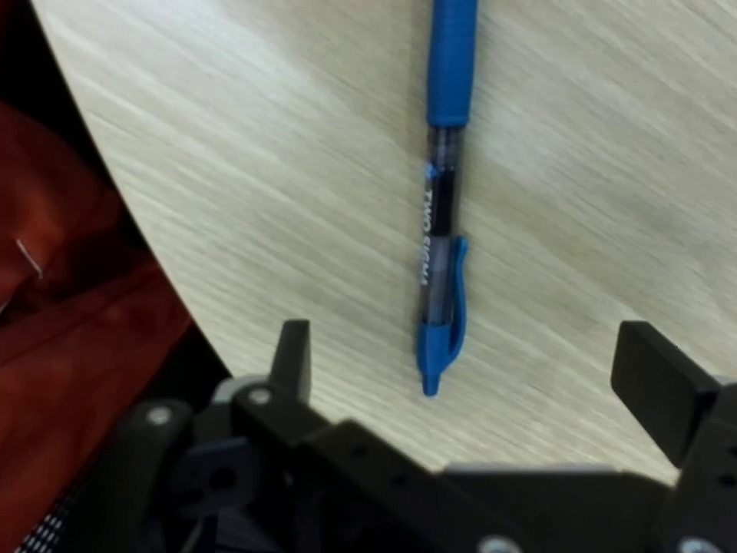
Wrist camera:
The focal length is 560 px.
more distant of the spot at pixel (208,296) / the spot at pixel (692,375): The spot at pixel (208,296).
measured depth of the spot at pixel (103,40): 142mm.
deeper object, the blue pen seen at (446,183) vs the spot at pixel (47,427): The spot at pixel (47,427).
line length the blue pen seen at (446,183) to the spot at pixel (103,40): 95mm.
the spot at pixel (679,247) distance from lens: 172mm.
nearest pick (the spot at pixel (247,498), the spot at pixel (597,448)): The spot at pixel (247,498).
